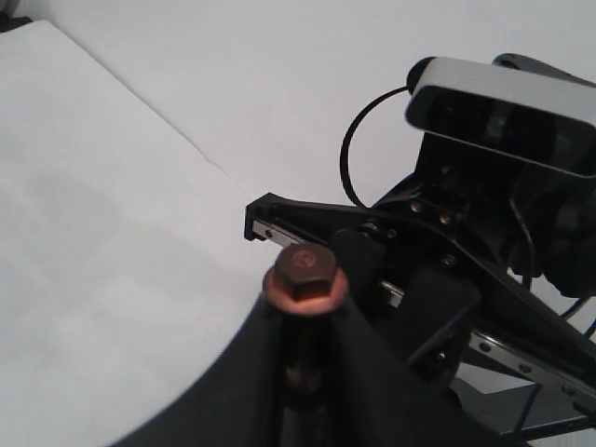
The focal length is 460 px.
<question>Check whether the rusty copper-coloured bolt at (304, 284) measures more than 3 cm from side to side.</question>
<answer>No</answer>
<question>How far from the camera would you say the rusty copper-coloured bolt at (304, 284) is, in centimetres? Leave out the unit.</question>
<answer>9.8</answer>
